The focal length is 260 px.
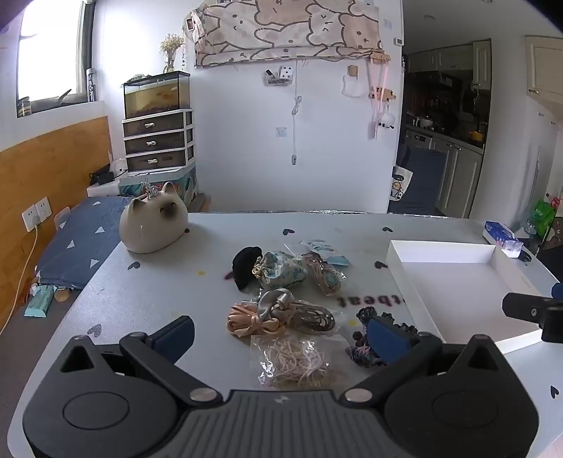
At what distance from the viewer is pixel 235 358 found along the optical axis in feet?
1.052

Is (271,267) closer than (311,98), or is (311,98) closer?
(271,267)

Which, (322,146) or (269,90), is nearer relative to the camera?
(269,90)

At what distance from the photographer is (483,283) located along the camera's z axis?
437 millimetres

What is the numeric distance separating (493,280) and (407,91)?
3.499 metres

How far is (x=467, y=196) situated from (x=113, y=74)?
9.372ft

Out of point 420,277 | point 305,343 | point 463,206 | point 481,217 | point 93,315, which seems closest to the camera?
point 305,343

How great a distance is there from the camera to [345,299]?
0.419 meters

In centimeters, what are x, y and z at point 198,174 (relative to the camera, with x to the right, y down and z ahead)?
(-46.5, -46.9, 138.7)

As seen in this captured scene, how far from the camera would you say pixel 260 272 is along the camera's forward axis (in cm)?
42.3

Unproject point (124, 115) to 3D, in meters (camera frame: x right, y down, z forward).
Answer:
(-0.774, -0.703, 0.992)

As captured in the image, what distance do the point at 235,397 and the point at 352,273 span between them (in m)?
0.443

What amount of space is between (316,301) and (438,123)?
3.292 metres

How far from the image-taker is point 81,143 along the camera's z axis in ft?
3.108

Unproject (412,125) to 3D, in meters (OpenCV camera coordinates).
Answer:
(1.681, -1.687, 2.743)

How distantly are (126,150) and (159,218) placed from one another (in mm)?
875

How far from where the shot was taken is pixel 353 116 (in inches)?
48.10

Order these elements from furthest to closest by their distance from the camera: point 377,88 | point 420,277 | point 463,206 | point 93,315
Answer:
1. point 463,206
2. point 377,88
3. point 420,277
4. point 93,315

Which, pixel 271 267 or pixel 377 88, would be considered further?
pixel 377 88

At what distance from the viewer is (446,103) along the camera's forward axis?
238.0 centimetres

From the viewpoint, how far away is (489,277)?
45.5 centimetres

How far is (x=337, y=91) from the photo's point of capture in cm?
114.2

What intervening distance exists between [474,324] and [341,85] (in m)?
1.269
